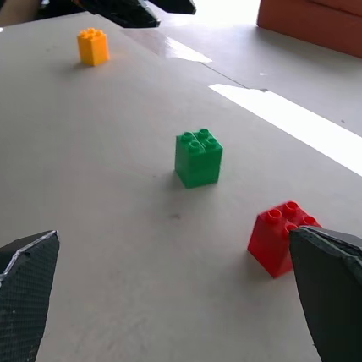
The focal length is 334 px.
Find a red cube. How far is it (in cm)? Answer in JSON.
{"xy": [280, 238], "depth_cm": 21.1}
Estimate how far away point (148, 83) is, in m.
0.453
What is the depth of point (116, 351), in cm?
19.4
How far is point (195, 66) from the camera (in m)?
0.489
